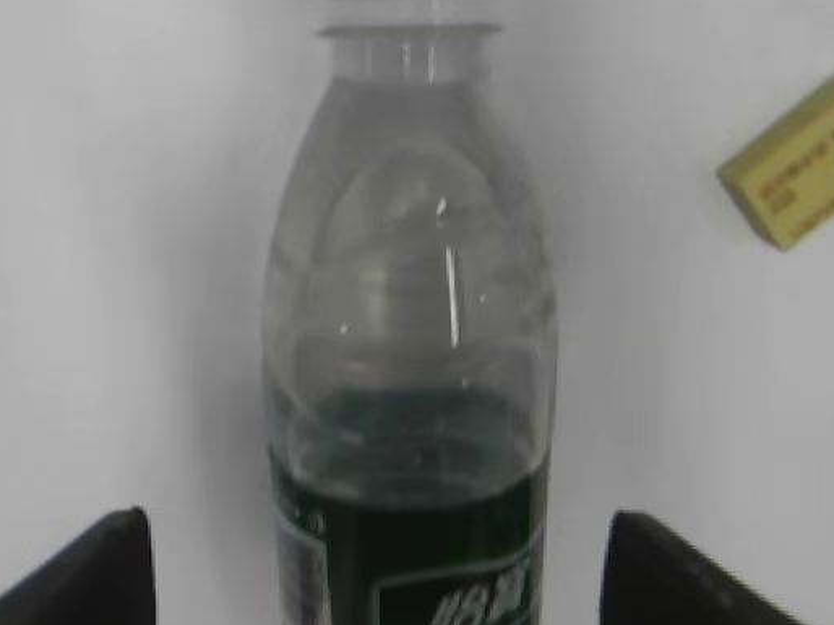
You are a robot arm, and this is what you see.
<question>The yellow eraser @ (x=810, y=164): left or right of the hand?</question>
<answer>right</answer>
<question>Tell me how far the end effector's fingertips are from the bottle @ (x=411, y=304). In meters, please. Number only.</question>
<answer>0.047</answer>
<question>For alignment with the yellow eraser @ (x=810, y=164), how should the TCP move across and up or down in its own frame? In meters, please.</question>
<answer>right 0.092 / up 0.053</answer>
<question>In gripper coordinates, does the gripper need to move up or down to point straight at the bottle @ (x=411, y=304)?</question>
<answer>up</answer>
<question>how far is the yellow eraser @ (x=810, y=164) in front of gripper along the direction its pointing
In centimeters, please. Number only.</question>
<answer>7.5</answer>
